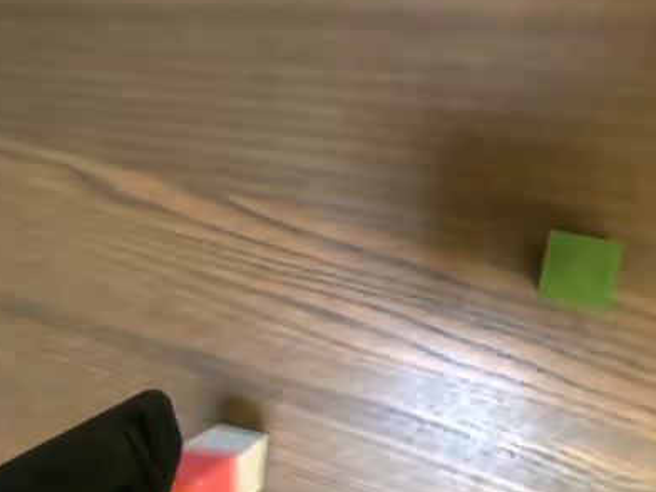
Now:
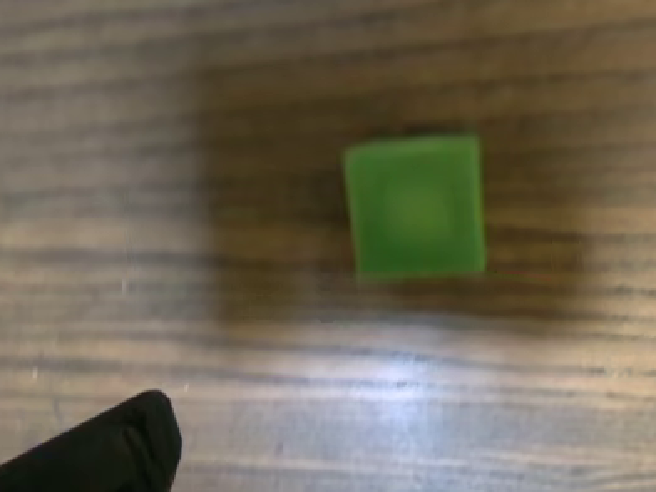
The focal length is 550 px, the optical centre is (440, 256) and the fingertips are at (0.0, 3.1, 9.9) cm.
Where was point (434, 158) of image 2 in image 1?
[596, 245]
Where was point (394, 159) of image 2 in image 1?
[575, 240]
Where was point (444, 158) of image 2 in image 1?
[602, 247]
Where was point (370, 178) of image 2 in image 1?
[560, 246]
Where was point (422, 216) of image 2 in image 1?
[581, 275]
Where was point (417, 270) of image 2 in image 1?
[569, 304]
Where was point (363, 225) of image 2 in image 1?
[549, 269]
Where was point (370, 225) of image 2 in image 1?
[552, 272]
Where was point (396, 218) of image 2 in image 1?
[568, 272]
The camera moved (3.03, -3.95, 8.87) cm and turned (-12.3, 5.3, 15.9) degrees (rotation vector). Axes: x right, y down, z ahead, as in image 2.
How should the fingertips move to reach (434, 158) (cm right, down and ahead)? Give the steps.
Same point in image 1: (596, 245)
Lens distortion: small
Without the rotation = (596, 245) rotated by (12.3, -5.3, -15.9) degrees = (522, 91)
Shift in x = 522 − 434 = 88 px
Pixels from centre = 522 − 440 = 82 px
Depth = (focal length × move right − pixels from centre × move ahead) ÷ shift = (550 × 3.03 − 82 × 8.87) ÷ 88 = (1666.5 − 727.34) ÷ 88 = 939.16 ÷ 88 = 10.7 cm
Right of the camera = (x − centre x) × depth ÷ focal length = (434 − 440) × 10.7 ÷ 550 = -0.1 cm
Down from the camera = (y − centre y) × depth ÷ focal length = (158 − 256) × 10.7 ÷ 550 = -1.9 cm
From the fingertips = (right, down, depth) − fingertips = (-0.1, -1.9, 10.7) − (0.0, 3.1, 9.9) = (-0.1, -5.0, 0.8) cm
If I closed now, would that point be between the fingertips? no
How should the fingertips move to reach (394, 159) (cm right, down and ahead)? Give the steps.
Same point in image 1: (575, 240)
Lens distortion: small
Without the rotation = (575, 240) rotated by (12.3, -5.3, -15.9) degrees = (500, 91)
Shift in x = 500 − 394 = 106 px
Pixels from centre = 500 − 440 = 60 px
Depth = (focal length × move right − pixels from centre × move ahead) ÷ shift = (550 × 3.03 − 60 × 8.87) ÷ 106 = (1666.5 − 532.2) ÷ 106 = 1134.3 ÷ 106 = 10.7 cm
Right of the camera = (x − centre x) × depth ÷ focal length = (394 − 440) × 10.7 ÷ 550 = -0.9 cm
Down from the camera = (y − centre y) × depth ÷ focal length = (159 − 256) × 10.7 ÷ 550 = -1.9 cm
From the fingertips = (right, down, depth) − fingertips = (-0.9, -1.9, 10.7) − (0.0, 3.1, 9.9) = (-0.9, -5.0, 0.8) cm
If I closed now, would that point be between the fingertips? no
